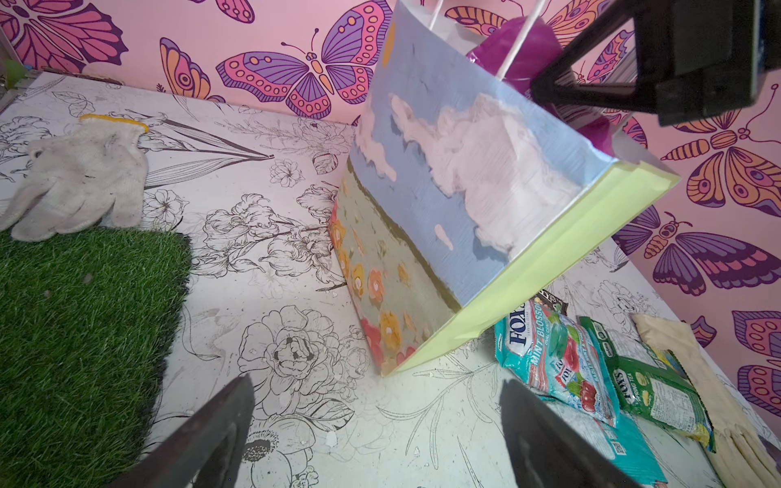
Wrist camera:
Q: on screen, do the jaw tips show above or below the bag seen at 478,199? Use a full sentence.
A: In the image, the jaw tips are below the bag seen at 478,199.
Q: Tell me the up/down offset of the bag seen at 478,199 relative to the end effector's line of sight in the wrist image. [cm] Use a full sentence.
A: Viewed through the wrist-mounted camera, the bag seen at 478,199 is displaced vertically from the gripper's boresight by 3.3 cm up.
